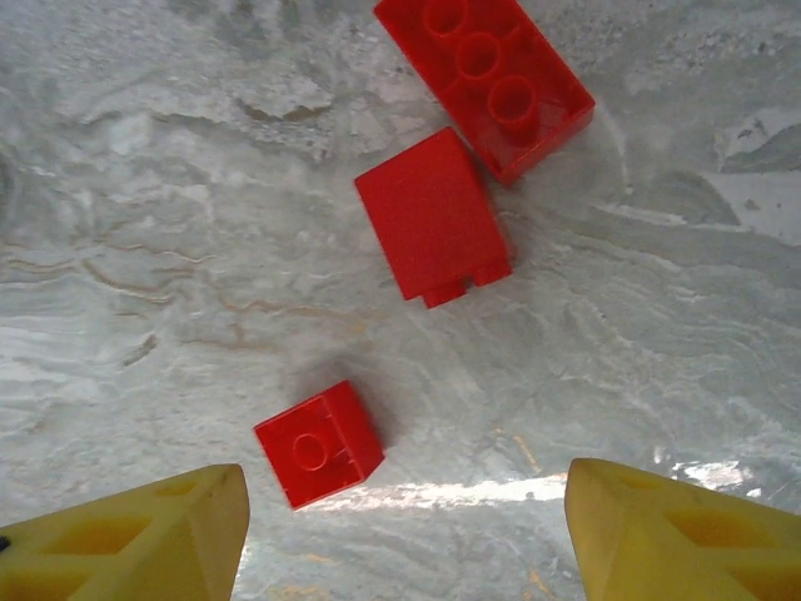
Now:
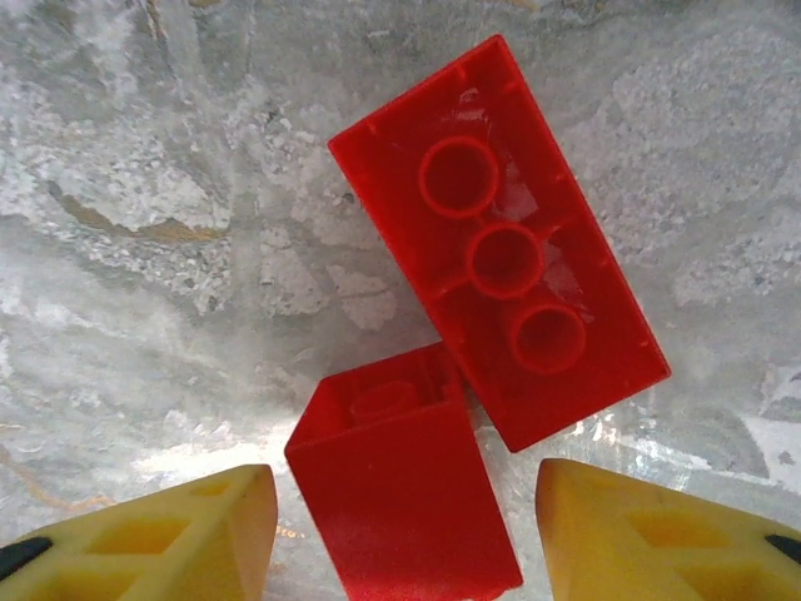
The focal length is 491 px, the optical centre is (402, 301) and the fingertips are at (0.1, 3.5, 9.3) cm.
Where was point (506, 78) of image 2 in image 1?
out of view
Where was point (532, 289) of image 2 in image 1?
[497, 70]
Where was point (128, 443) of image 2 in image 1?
[274, 259]
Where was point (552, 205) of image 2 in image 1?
[506, 20]
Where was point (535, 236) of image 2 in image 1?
[493, 36]
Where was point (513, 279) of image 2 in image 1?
[487, 70]
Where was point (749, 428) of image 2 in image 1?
[712, 184]
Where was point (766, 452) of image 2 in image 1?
[732, 202]
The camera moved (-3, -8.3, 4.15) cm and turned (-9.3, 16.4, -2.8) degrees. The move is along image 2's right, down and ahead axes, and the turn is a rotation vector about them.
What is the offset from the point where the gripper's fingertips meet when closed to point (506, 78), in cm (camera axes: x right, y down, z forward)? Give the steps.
In image 1: out of view, so can't triangulate
Estimated depth ~ 7.6 cm
Right of the camera = (x - centre x) * depth / focal length = (506 - 402) * 7.6 / 491 = 1.6 cm
Down from the camera = (y - centre y) * depth / focal length = (78 - 301) * 7.6 / 491 = -3.5 cm
From the fingertips = (right, down, depth) - fingertips = (1.6, -3.5, 7.6) - (0.1, 3.5, 9.3) = (1.5, -7.0, -1.7) cm
Is that point where the fingertips would close? no
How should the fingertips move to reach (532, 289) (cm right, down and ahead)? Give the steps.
In image 1: (497, 70)
Lens distortion: small
With the camera's turn undone = (497, 70) rotated by (9.3, -16.4, 2.8) degrees = (371, -29)
Shift in y = -29 - 289 = -318 px
Pixels from centre = -29 - 301 = -330 px
Depth = (focal length * move down - pixels from centre * move ahead) / shift = (491 * (-8.3) - (-330) * 4.15) / (-318) = (-4075.3 - (-1369.5)) / (-318) = -2705.8 / (-318) = 8.5 cm
Right of the camera = (x - centre x) * depth / focal length = (532 - 402) * 8.5 / 491 = 2.3 cm
Down from the camera = (y - centre y) * depth / focal length = (289 - 301) * 8.5 / 491 = -0.2 cm
From the fingertips = (right, down, depth) - fingertips = (2.3, -0.2, 8.5) - (0.1, 3.5, 9.3) = (2.2, -3.7, -0.8) cm
Is that point where the fingertips would close? no
